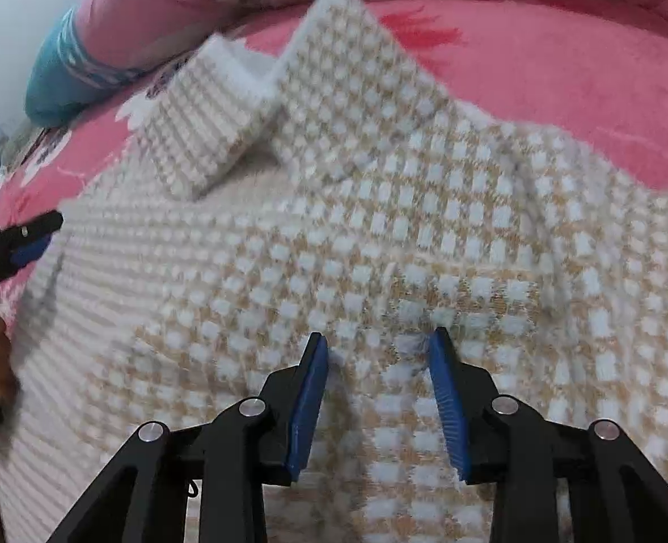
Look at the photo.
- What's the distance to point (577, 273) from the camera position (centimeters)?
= 9.5
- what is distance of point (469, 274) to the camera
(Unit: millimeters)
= 116
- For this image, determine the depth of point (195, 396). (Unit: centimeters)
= 12.8
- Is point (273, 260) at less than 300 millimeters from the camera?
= Yes
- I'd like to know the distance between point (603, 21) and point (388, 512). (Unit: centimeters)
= 41.3
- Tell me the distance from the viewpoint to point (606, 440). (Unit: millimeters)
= 55
